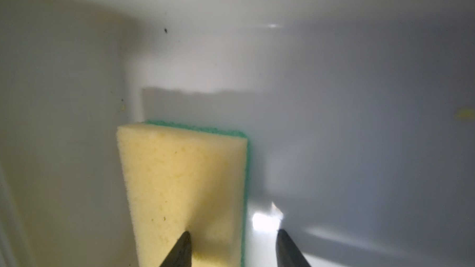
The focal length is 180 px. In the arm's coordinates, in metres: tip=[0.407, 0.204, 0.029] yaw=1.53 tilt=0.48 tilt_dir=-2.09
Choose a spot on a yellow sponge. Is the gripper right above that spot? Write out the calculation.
Yellow sponge: at (181, 186)
Spot straight below the gripper: (230, 244)
Error right in the image ≈ -0.021 m
Error up in the image ≈ 0.033 m
Image right, in the arm's axes = (cos(yaw), sin(yaw)) = (cos(1.53), sin(1.53)) = (0.041, 0.999)
Image up, in the arm's axes = (-sin(yaw), cos(yaw)) = (-0.999, 0.041)
Move = error right × image right + error up × image up = -0.021 × (0.041, 0.999) + 0.033 × (-0.999, 0.041) = (-0.034, -0.020) m
Target = tip + move = (0.407, 0.204) + (-0.034, -0.020) = (0.373, 0.184) m
Length of the move = √((-0.034)² + (-0.020)²) = 0.039 m
Lined up (within 0.02 m)? 0.039 ≥ 0.02, so no
